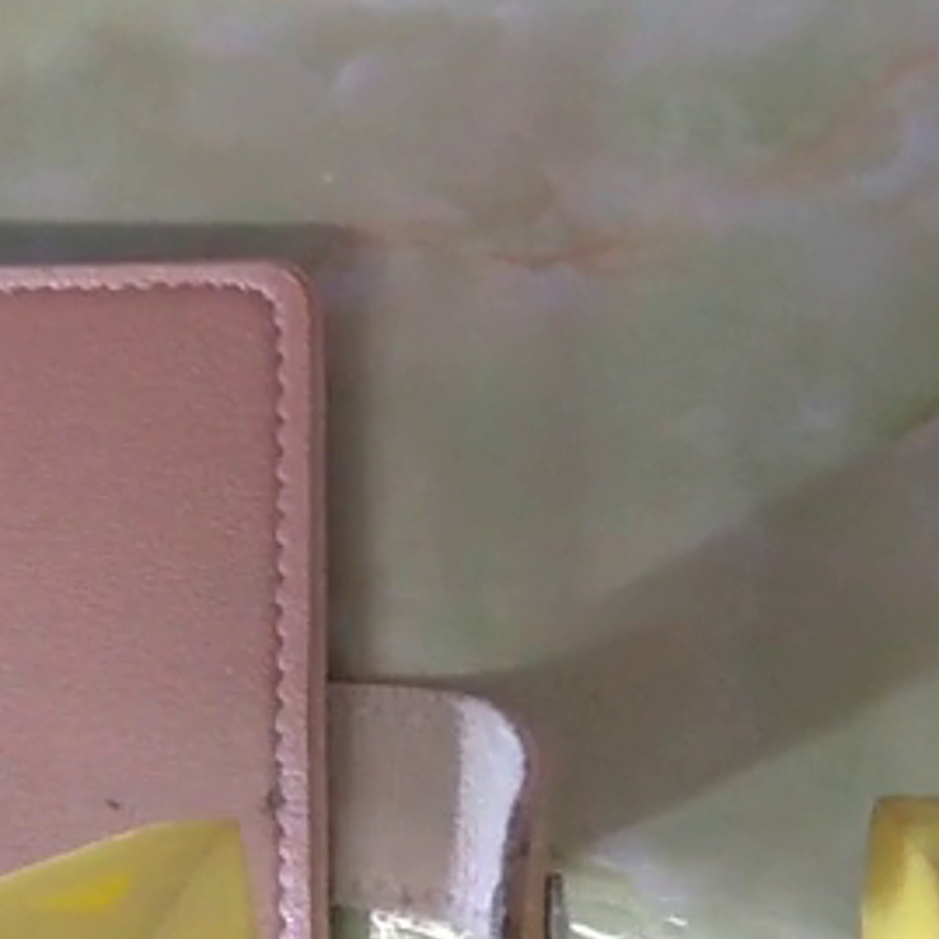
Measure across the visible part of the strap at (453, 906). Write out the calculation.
Real size ≈ 1.8 cm
Edge pixels: (379, 909), (561, 904)
Size in pixels = √((561 - 379)² + (909 - 904)²) = 182 px
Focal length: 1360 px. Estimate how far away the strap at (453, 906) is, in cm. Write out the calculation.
Distance from the camera = focal length · real size / size in pixels = 1360 · 1.8 / 182 = 13.5 cm
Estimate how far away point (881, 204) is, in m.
0.120
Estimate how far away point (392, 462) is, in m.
0.133
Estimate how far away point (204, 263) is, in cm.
13.8
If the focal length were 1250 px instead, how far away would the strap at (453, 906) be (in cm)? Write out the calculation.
Distance from the camera = focal length · real size / size in pixels = 1250 · 1.8 / 182 = 12.4 cm
